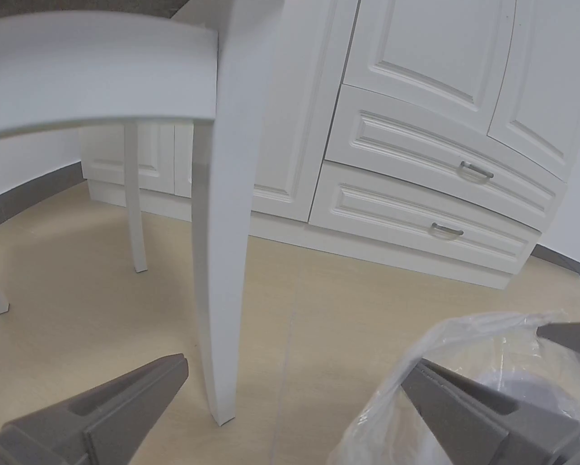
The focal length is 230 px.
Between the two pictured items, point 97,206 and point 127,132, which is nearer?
point 127,132

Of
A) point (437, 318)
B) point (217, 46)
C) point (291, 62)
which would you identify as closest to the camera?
point (217, 46)

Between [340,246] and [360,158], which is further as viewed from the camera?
[340,246]

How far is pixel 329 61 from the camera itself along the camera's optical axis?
0.456 meters

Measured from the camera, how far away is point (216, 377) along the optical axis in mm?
180

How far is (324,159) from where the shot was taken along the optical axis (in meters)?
0.559

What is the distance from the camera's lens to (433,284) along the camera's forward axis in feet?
2.110

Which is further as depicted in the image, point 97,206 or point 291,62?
point 97,206

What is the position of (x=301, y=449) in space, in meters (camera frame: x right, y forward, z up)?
(0.015, 0.235, -0.285)

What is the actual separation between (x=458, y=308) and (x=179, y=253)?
30.62 inches

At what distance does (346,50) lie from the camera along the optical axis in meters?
0.441

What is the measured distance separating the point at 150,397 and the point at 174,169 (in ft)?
2.170

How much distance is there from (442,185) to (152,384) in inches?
26.56

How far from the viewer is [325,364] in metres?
0.365

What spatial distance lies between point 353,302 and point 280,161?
0.387 metres

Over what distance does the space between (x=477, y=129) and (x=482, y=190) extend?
0.541 feet

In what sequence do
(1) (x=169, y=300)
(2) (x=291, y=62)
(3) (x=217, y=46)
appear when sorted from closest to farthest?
(3) (x=217, y=46)
(1) (x=169, y=300)
(2) (x=291, y=62)

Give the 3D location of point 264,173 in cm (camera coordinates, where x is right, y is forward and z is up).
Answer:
(-6.5, 59.8, 15.3)

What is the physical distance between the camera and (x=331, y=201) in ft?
2.012

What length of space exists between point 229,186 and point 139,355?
14.26 inches

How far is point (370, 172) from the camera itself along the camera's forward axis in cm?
56.0

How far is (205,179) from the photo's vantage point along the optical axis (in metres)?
0.104

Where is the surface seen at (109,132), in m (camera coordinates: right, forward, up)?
(-0.545, 0.574, 0.309)
